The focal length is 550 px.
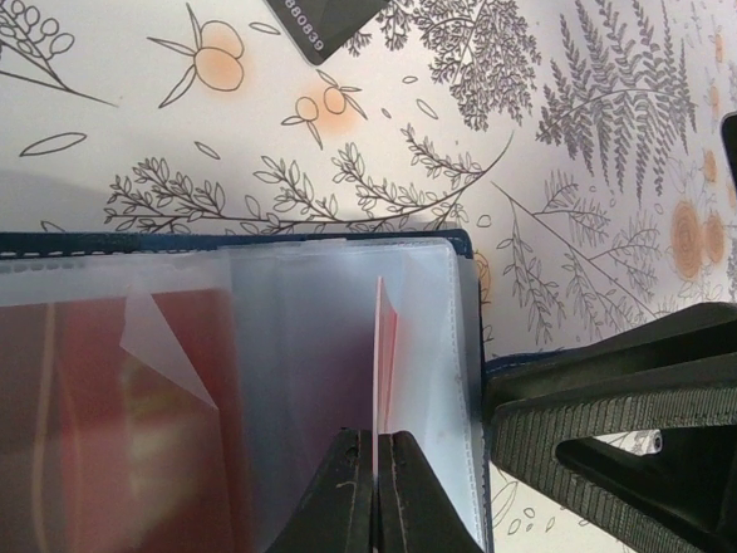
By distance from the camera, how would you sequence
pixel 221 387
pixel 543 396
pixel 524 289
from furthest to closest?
pixel 524 289 → pixel 543 396 → pixel 221 387

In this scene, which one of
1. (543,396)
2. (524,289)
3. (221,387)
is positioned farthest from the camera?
(524,289)

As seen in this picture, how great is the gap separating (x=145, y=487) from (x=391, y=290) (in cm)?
6.8

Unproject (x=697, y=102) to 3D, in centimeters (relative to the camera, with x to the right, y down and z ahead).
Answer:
(17.8, -9.4, 29.1)

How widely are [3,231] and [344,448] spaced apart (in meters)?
0.065

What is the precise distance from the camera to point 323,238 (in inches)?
5.05

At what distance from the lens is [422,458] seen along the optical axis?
81 mm

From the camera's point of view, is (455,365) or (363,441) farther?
(455,365)

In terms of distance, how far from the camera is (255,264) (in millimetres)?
115

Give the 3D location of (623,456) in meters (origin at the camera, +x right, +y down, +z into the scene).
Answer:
(0.072, 0.051, 0.153)

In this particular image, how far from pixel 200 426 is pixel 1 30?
3.03 inches

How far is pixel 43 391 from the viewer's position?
0.284ft

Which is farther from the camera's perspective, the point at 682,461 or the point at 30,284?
the point at 682,461

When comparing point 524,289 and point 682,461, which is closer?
point 682,461

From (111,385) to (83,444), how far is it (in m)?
0.010

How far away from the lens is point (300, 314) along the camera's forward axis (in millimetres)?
122

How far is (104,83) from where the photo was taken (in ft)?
0.323

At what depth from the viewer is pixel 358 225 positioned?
0.136 m

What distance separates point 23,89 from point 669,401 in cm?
14.4

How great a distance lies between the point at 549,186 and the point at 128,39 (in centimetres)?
14.4

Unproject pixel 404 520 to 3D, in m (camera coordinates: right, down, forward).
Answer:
(0.004, 0.028, 0.063)

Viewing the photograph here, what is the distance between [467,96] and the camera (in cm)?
16.5

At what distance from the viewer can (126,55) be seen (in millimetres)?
101
